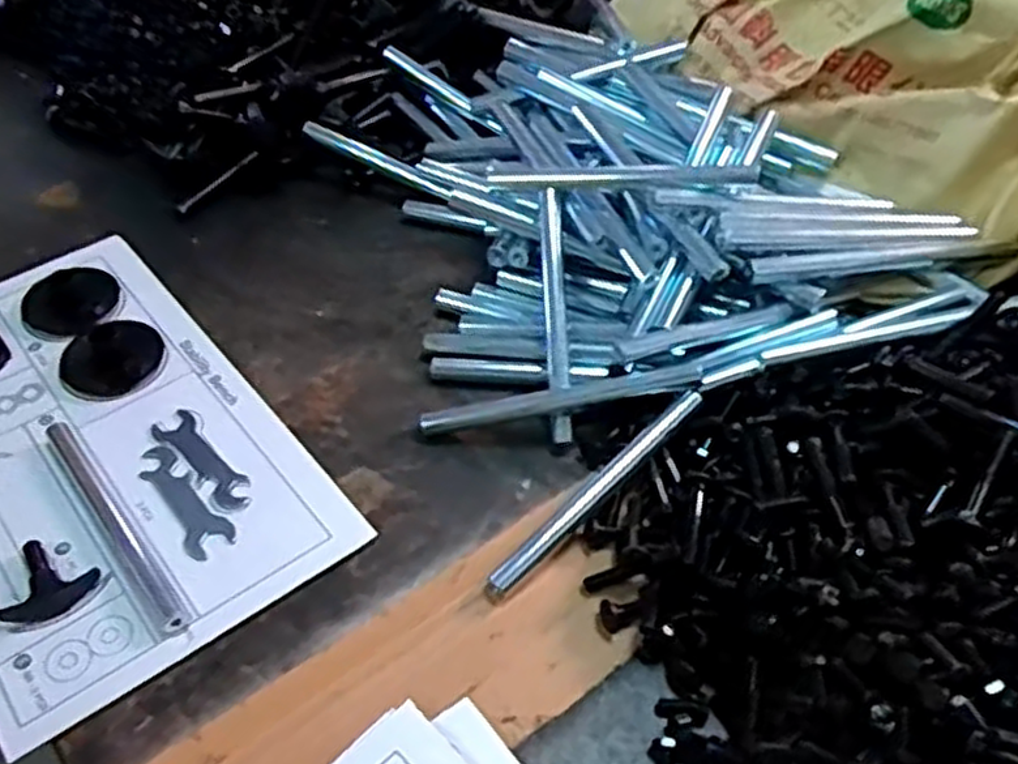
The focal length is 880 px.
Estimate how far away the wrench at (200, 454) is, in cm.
56.2
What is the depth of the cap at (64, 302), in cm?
66.8
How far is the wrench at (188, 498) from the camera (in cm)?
54.5
